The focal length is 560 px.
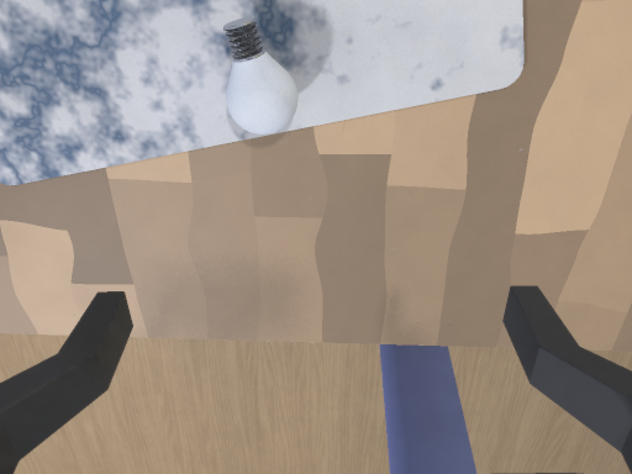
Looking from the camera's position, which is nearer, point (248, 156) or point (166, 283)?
point (248, 156)

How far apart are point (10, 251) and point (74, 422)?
1530 millimetres

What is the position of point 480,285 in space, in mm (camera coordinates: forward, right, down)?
(309, 92, 27)

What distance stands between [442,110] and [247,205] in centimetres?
10.7

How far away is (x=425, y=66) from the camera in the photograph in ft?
0.800

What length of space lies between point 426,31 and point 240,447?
1625 millimetres

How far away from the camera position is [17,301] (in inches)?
12.95

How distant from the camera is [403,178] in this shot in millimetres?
276

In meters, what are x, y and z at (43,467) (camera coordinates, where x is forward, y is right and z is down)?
(1.759, -0.860, 0.727)

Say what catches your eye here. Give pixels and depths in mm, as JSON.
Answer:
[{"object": "bulb", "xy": [257, 82], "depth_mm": 223}]

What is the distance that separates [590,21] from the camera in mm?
233

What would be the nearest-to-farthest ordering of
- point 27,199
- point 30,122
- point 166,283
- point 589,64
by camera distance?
point 589,64, point 30,122, point 27,199, point 166,283

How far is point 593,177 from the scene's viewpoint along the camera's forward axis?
27.1cm

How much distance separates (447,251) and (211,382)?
133.2cm

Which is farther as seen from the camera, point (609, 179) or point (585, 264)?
point (585, 264)

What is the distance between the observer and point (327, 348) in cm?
143.8

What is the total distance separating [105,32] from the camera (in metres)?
0.241

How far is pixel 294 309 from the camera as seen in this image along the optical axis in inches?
12.74
